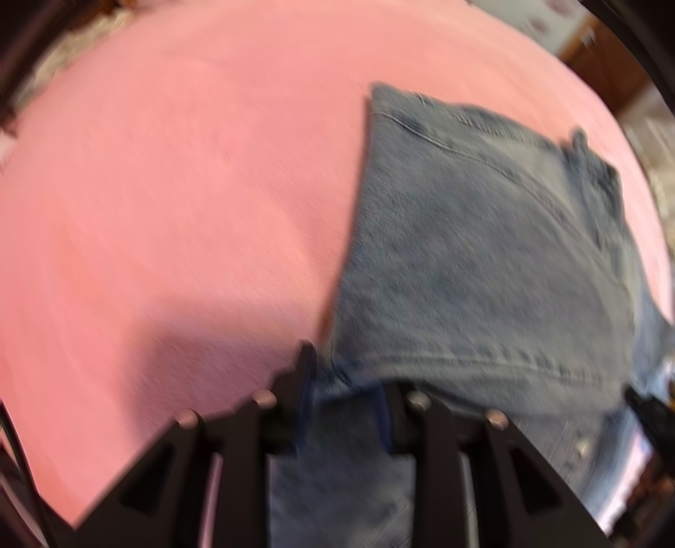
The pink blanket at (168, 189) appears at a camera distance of 11.6 cm.
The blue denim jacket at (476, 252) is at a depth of 12.5 cm.
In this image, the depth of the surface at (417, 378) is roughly 10.2 cm.
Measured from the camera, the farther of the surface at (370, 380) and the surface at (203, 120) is the surface at (203, 120).
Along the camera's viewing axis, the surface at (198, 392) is 10.0 cm out.
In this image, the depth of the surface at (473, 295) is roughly 12.0 cm.
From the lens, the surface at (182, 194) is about 11.6 cm away.
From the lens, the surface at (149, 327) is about 10.2 cm away.
